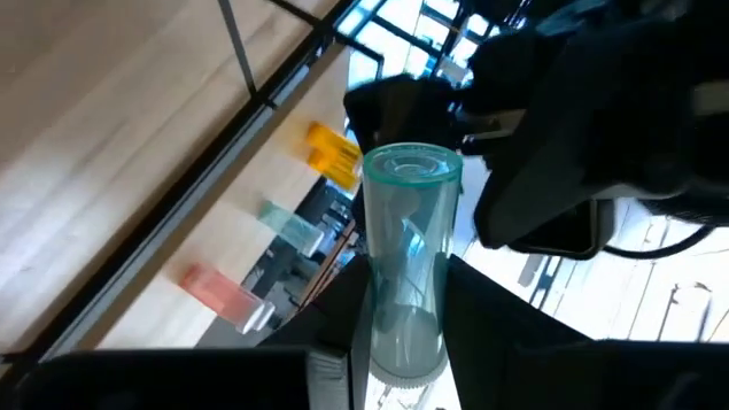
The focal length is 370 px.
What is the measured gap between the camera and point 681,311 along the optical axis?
2457 millimetres

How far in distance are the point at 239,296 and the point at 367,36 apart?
11.966ft

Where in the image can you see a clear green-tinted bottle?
(404, 257)

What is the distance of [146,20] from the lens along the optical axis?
30.5 cm

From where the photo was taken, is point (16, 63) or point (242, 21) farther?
point (242, 21)

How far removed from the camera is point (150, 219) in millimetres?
471

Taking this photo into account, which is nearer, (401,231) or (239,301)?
(401,231)

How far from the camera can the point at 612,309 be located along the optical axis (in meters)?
2.713

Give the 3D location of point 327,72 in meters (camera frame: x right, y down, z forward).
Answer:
(-0.031, -0.111, 0.312)

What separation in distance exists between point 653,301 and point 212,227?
321.4 cm

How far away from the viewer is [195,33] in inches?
14.25

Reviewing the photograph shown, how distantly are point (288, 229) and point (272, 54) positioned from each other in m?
0.276

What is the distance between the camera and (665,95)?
0.388 feet

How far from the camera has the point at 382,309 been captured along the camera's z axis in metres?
0.099

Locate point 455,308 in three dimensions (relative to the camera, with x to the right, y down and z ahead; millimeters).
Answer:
(21, 24, 85)

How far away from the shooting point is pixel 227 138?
503 mm

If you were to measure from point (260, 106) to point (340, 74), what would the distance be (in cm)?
22.4

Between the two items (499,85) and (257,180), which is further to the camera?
(257,180)
